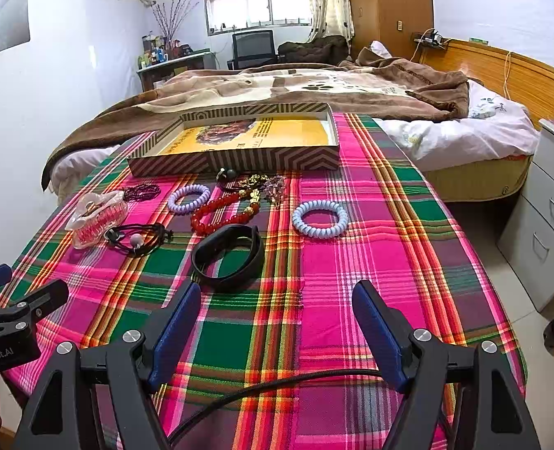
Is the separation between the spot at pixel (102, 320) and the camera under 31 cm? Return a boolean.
True
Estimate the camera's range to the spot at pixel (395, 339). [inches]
Its depth is about 2.8 in.
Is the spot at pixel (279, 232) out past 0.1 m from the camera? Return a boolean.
True
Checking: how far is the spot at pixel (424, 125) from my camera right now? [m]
0.612 m or so.
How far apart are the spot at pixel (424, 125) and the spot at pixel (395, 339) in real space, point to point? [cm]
roughly 74.6 cm
